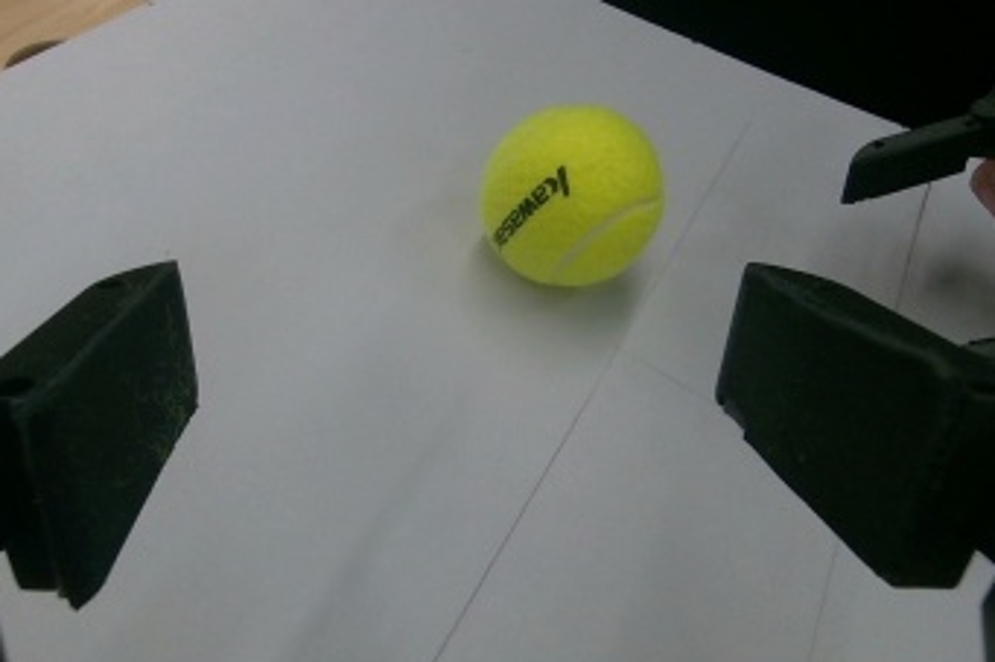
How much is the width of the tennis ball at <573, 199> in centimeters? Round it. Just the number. 6
